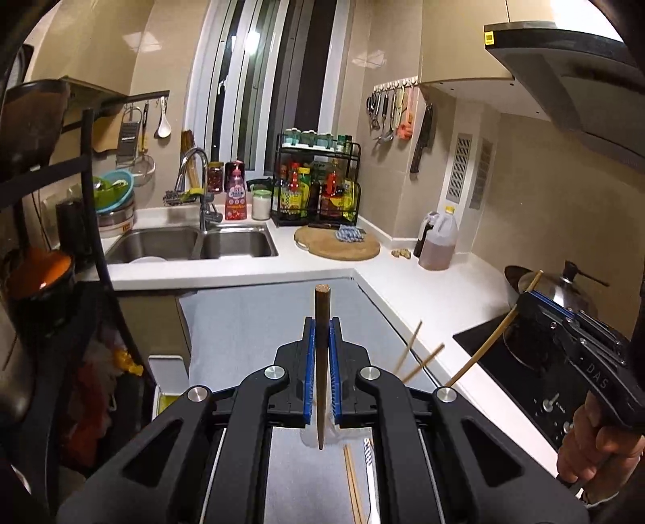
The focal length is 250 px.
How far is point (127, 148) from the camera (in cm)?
81.4
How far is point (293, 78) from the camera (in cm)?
103.2
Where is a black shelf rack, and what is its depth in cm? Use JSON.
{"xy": [305, 215], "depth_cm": 117.1}
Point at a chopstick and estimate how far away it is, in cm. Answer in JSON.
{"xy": [511, 315], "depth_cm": 15.1}
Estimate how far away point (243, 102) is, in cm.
103.4
